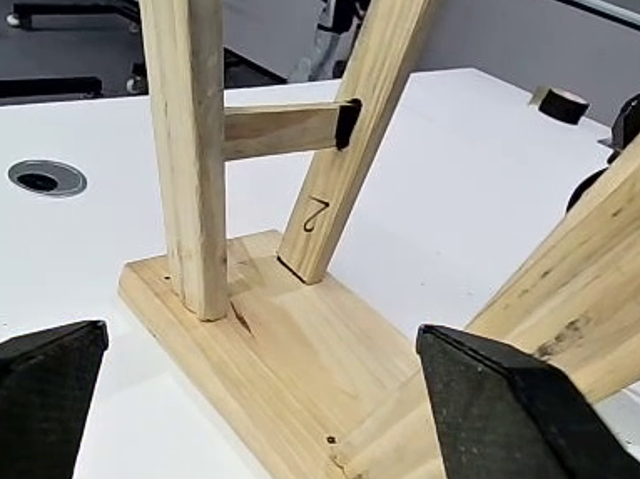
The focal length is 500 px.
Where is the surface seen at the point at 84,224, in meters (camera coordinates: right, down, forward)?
(-0.177, -0.011, 0.370)

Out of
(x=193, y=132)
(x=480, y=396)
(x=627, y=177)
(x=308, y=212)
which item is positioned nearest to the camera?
(x=480, y=396)

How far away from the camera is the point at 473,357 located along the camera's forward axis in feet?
0.267

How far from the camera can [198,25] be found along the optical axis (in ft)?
0.631

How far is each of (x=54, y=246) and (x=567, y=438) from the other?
1.142 feet

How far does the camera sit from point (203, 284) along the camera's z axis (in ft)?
0.874

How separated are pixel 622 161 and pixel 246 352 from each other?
204 millimetres

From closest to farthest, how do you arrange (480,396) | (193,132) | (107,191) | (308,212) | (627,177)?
1. (480,396)
2. (627,177)
3. (193,132)
4. (308,212)
5. (107,191)

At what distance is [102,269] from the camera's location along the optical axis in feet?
1.095

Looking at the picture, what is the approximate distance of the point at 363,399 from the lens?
277 millimetres

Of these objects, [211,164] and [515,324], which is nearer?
[515,324]

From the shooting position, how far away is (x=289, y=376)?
0.274 m

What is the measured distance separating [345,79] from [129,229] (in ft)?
0.656

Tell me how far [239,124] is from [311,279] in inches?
5.54

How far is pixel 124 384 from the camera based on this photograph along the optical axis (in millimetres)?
259

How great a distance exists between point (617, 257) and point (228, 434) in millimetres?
200

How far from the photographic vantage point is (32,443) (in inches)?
2.61

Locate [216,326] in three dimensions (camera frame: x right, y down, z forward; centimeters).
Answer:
(-6.0, 5.0, 28.5)

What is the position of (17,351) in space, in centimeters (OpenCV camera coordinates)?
(-4.4, 1.6, 6.9)

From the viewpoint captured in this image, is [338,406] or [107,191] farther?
[107,191]

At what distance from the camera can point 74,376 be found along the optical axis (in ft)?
0.265

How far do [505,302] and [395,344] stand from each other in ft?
0.626
